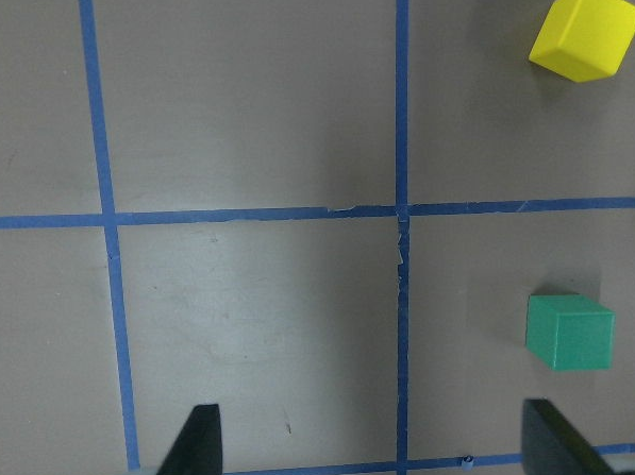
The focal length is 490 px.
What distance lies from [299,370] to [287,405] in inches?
1.38

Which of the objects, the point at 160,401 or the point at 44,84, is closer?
the point at 44,84

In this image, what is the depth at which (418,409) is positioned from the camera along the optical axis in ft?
1.48

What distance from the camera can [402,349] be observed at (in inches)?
17.28

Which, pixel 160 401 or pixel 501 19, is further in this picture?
pixel 160 401

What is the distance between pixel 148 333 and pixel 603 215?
0.41 meters

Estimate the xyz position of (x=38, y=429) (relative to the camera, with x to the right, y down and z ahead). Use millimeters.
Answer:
(-244, 169, 436)

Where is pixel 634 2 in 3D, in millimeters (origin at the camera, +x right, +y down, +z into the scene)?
(258, -192, 393)

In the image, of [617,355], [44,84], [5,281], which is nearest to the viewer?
[44,84]

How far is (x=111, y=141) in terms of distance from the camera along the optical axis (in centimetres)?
39.5

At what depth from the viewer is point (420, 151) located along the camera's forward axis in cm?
40.8

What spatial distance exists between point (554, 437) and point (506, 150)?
32.9cm

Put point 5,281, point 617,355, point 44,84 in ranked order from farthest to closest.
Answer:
1. point 617,355
2. point 5,281
3. point 44,84

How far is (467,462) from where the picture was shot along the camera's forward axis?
0.46 m

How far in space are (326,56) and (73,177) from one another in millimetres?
223

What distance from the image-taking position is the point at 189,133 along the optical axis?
1.301 ft

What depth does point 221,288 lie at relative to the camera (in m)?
0.42

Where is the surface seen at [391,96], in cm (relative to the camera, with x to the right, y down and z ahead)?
(6.0, -11.5, 39.8)

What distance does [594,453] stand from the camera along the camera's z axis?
0.11 metres

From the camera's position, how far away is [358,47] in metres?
0.39

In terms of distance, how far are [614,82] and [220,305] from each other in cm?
38.0

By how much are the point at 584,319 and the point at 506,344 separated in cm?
7.6

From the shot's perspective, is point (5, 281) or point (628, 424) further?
point (628, 424)
